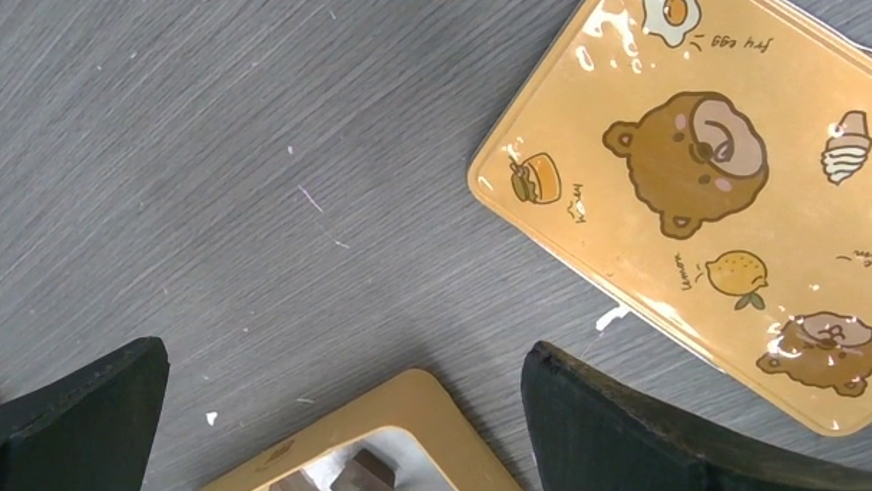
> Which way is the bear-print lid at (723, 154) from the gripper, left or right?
right
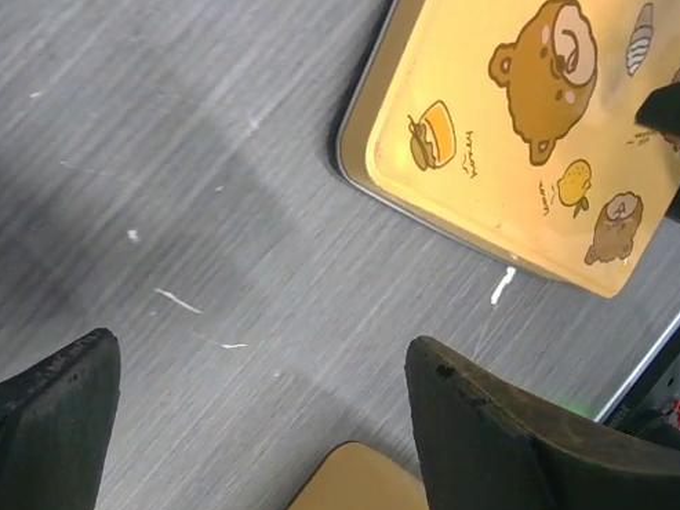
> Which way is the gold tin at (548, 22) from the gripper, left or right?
right
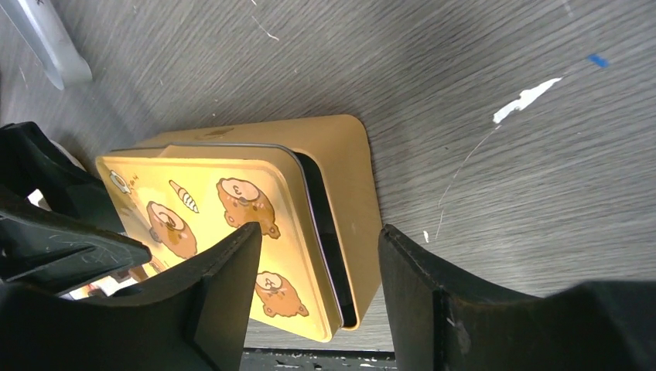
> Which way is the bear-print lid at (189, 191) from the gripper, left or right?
left
